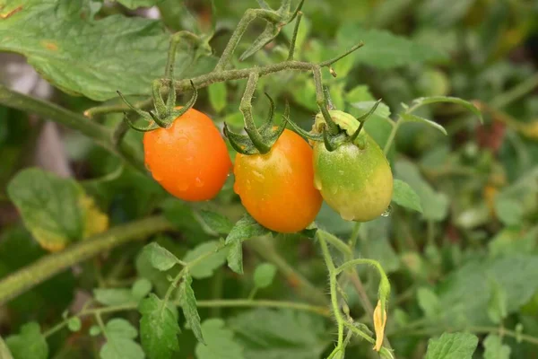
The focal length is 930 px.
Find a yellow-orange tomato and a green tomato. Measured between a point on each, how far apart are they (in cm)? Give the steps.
Yellow-orange tomato: pixel (279, 185), depth ≈ 32.8 cm
Green tomato: pixel (353, 174), depth ≈ 32.1 cm
Gap across the image ≈ 2.6 cm
Depth gap = 32.8 − 32.1 = 0.7 cm
Straight-line distance = √(gap across the image² + depth gap²) = √(2.6² + 0.7²) = 2.7 cm
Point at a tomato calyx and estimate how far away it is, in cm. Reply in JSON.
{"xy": [342, 125], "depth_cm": 32.0}
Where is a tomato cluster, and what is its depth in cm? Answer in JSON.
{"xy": [271, 173], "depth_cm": 32.7}
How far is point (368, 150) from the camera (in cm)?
32.4
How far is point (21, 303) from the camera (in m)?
0.488
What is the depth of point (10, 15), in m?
0.379
